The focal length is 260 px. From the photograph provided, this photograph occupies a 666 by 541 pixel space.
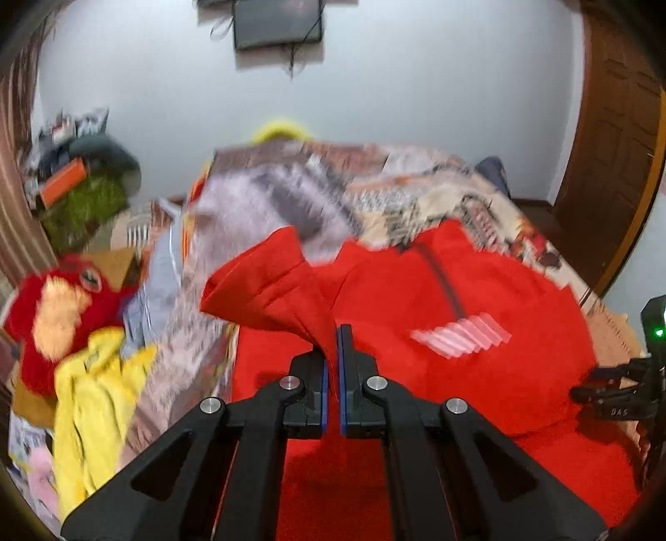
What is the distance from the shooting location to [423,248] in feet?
1.169

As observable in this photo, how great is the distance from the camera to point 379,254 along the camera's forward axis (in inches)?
14.85

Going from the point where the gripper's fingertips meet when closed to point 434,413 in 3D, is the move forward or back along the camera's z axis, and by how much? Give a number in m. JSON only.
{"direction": "back", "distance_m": 0.066}

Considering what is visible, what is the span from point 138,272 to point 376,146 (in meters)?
0.736

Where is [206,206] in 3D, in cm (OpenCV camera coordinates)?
(-19.8, -9.6, 35.3)

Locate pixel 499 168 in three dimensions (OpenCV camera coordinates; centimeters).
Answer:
(96.5, -58.0, 117.9)

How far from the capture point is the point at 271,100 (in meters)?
1.012

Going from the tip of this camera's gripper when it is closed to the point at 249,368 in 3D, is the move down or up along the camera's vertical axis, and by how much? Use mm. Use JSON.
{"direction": "down", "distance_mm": 80}

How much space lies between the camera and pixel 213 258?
365 mm

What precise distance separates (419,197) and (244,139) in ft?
3.399

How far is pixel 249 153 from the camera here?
46.4cm

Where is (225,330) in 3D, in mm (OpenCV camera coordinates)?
(-155, 89, 336)

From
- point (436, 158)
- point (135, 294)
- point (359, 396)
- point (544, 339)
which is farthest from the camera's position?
point (436, 158)

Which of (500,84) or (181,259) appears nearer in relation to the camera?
(181,259)

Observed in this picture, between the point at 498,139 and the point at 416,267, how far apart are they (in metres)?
1.533

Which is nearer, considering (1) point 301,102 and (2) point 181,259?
(2) point 181,259

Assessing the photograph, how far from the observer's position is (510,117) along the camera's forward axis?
1114 mm

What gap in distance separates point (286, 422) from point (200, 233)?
374 mm

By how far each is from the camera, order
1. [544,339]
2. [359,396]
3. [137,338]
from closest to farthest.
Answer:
1. [359,396]
2. [544,339]
3. [137,338]

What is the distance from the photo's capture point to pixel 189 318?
33.4 centimetres

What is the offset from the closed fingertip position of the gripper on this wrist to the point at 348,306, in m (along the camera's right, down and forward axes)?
(0.017, 0.011, 0.174)

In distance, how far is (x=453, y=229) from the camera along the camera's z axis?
0.374m

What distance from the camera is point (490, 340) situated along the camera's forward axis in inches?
9.04

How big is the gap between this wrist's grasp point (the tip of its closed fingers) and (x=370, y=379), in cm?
5.5

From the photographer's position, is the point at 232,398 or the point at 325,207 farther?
the point at 325,207

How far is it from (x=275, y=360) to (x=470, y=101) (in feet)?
5.118

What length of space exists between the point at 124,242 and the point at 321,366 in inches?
34.18
